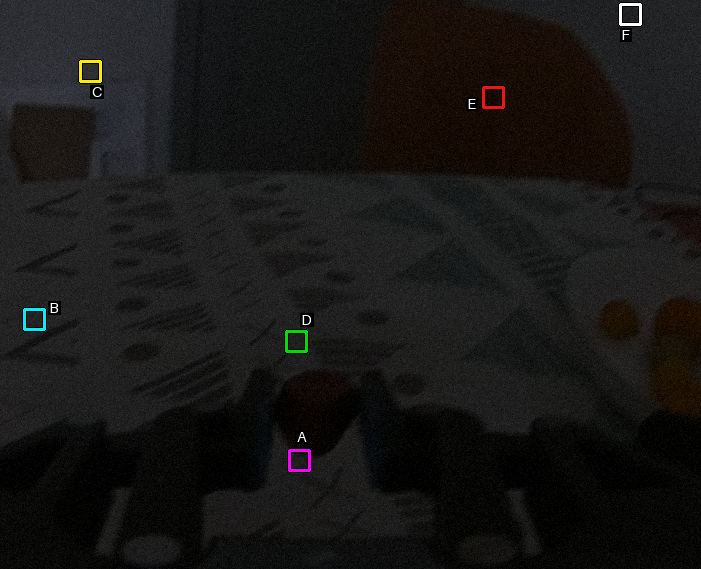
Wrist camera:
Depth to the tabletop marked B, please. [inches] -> Approximately 10.9 in.
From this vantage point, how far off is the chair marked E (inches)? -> Around 32.0 in.
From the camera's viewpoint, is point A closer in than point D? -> Yes.
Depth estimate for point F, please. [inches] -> 41.7 in.
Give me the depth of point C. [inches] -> Approximately 55.4 in.
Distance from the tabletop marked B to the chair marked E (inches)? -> I'd say 28.7 in.
